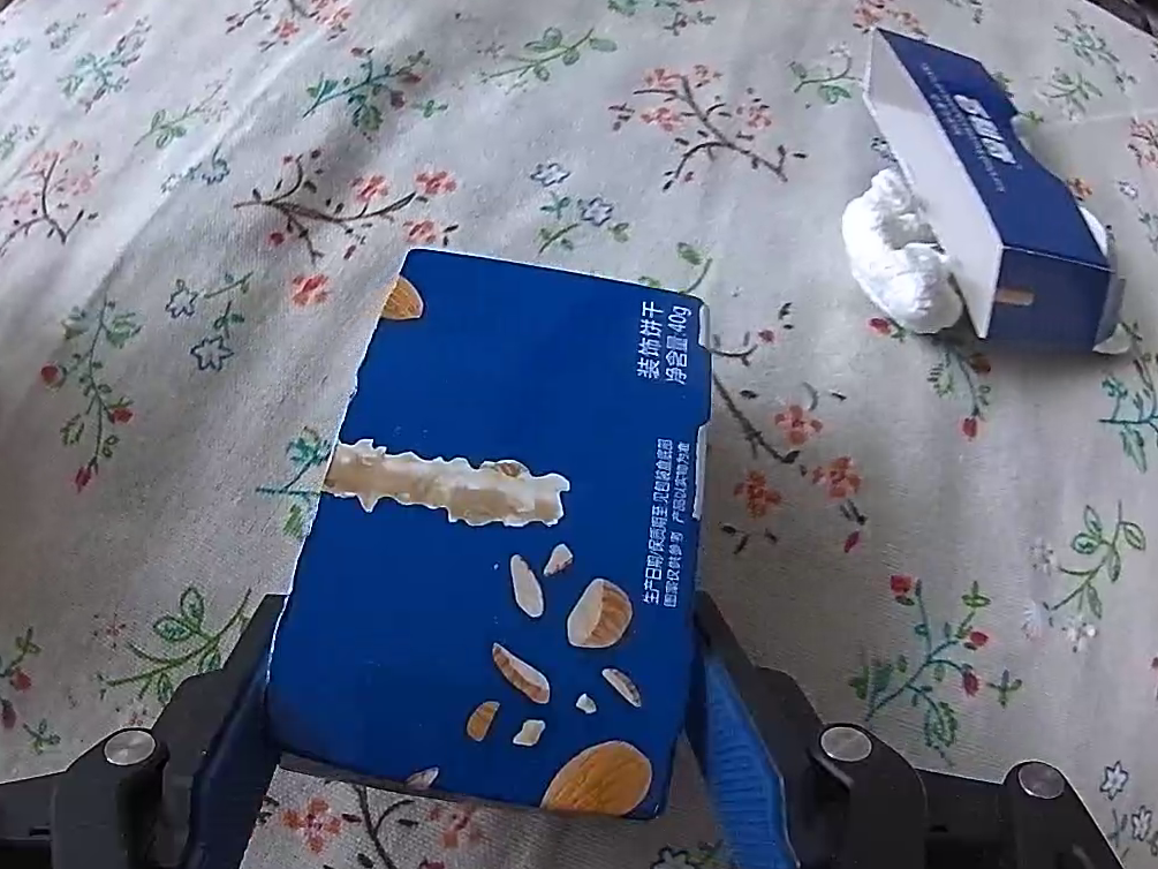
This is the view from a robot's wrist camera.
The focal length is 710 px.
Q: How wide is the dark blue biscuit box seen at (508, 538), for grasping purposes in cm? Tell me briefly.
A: About 5.7 centimetres.
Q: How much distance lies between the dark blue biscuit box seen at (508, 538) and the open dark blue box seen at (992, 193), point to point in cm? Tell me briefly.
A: Around 14.4 centimetres, point to point.
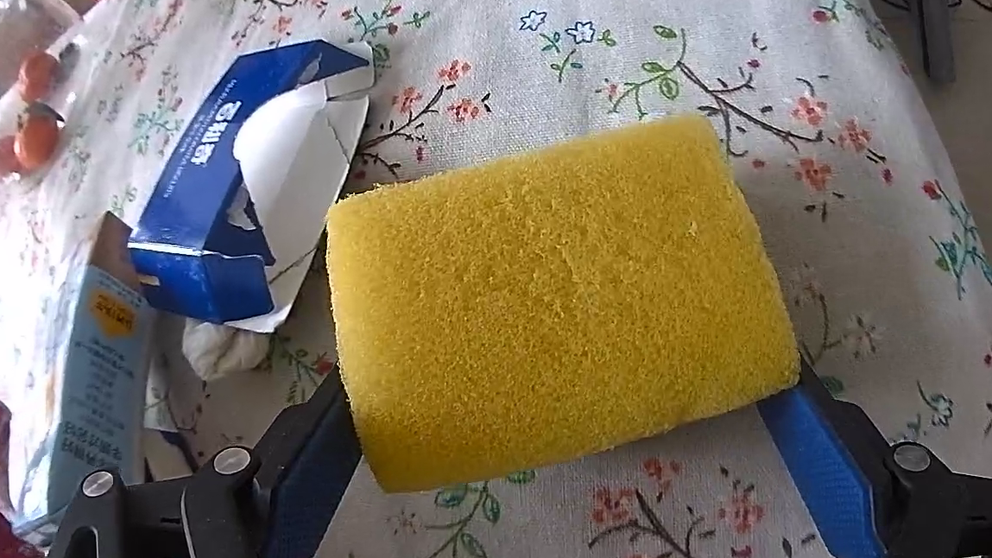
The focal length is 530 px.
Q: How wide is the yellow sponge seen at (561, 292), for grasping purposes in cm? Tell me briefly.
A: About 5.8 centimetres.
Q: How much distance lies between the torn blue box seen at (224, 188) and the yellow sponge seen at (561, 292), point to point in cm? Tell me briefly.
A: Around 11.1 centimetres, point to point.
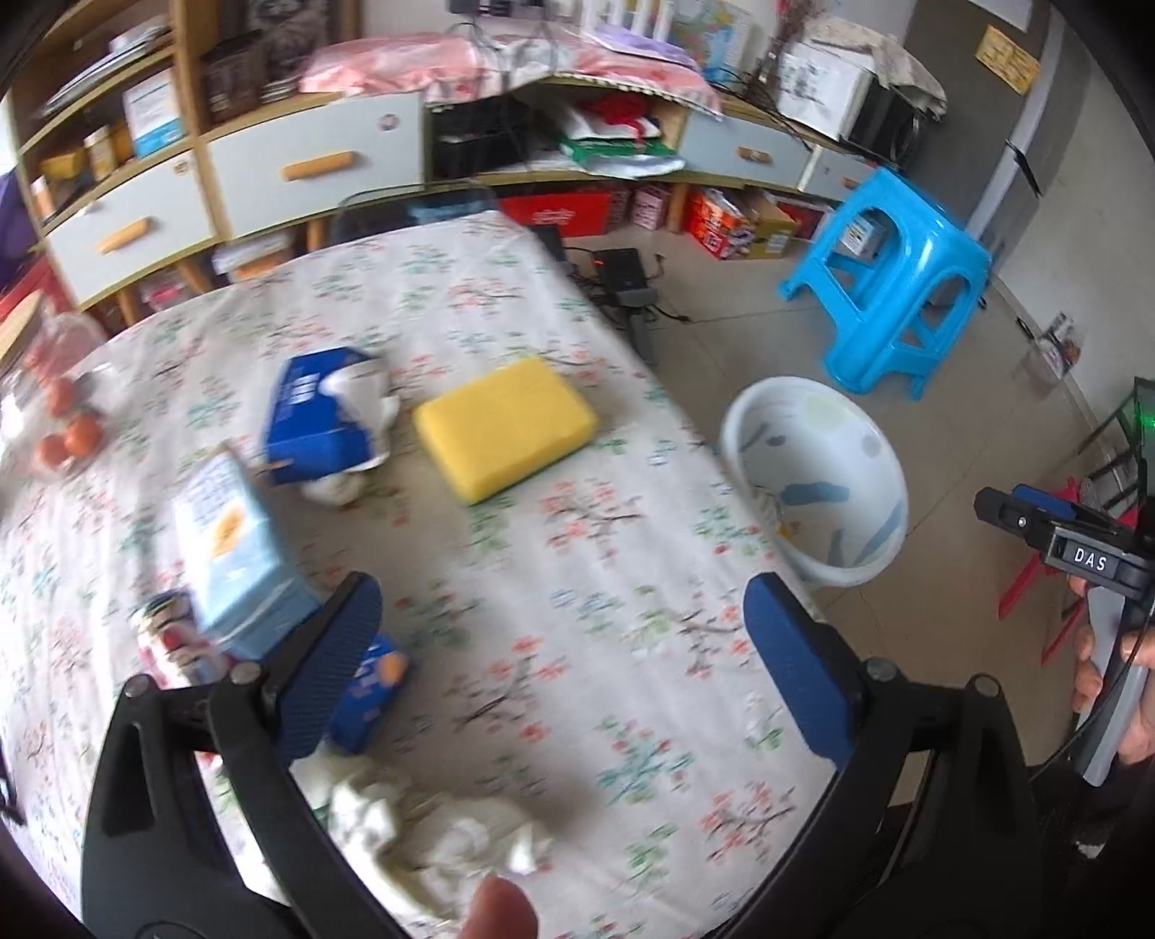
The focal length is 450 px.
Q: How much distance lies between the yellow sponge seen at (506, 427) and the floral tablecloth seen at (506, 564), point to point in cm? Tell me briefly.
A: Around 7.3 centimetres, point to point.
